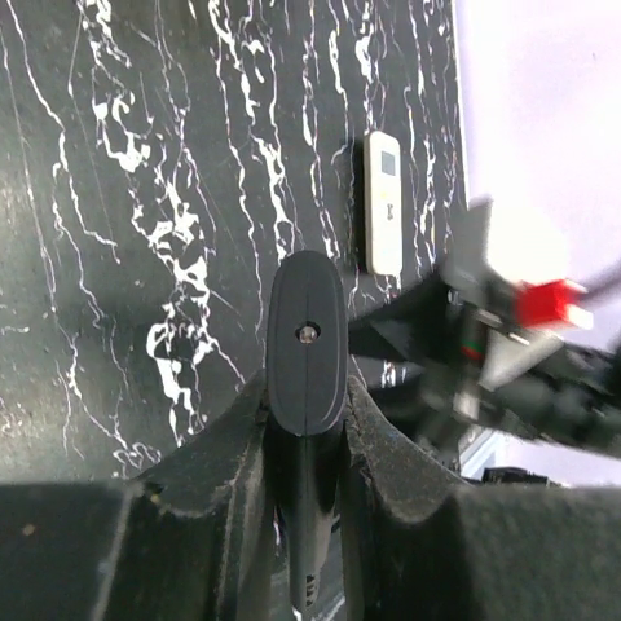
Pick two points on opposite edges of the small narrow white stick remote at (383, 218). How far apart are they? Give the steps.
Actual span ≈ 13.4 cm
Endpoints: (382, 132), (384, 274)
Span in the image = √((384 - 382)² + (274 - 132)²) = 142 px
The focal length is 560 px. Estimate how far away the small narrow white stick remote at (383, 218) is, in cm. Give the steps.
Distance from the camera = focal length · actual span / span in the image = 560 · 13.4 / 142 = 52.8 cm
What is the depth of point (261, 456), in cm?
10.3
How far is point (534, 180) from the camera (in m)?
0.76
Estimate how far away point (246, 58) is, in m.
0.41
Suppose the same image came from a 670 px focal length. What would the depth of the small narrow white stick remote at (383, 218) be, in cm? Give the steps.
Distance from the camera = focal length · actual span / span in the image = 670 · 13.4 / 142 = 63.2 cm
